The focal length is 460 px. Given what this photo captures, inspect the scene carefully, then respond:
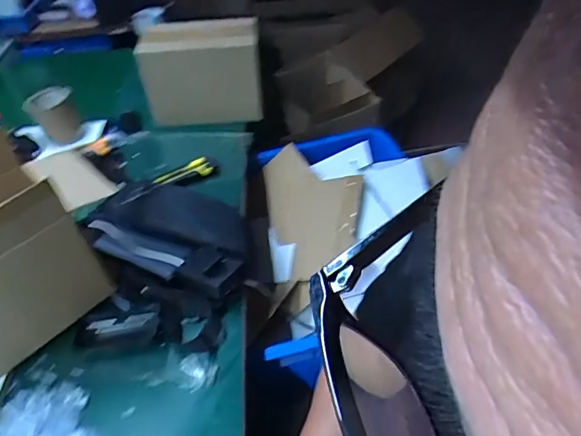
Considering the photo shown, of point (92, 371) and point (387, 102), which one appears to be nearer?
point (92, 371)

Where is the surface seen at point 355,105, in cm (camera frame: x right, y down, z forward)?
(17.5, -30.3, 126.0)

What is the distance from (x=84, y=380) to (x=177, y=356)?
0.384 feet

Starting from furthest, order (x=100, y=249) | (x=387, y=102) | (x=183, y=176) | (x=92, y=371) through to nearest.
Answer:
(x=387, y=102), (x=183, y=176), (x=100, y=249), (x=92, y=371)

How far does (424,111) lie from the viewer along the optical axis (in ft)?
4.746

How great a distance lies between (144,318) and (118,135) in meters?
0.473

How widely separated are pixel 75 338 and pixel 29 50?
1153 mm

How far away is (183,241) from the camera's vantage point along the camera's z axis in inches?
26.54

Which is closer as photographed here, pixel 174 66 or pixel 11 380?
pixel 11 380

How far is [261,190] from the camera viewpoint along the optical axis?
96.5 cm

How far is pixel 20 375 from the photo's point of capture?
0.559 m

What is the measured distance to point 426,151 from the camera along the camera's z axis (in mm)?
1363

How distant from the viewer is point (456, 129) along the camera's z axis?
4.985 feet

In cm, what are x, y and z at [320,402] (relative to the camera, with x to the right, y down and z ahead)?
(3.5, 21.6, 54.5)

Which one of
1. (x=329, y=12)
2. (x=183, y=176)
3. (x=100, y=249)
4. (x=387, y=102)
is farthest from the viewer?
(x=329, y=12)

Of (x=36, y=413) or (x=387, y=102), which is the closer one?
(x=36, y=413)

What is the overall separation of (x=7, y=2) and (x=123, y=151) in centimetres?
71.5

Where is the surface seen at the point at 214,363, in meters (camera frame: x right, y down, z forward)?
(-0.094, 0.180, 0.568)

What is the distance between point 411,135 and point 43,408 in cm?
122.4

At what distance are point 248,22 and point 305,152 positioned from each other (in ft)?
0.943

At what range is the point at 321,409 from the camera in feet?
1.767

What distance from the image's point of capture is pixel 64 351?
0.580 metres

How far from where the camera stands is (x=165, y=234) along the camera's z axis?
0.684 m
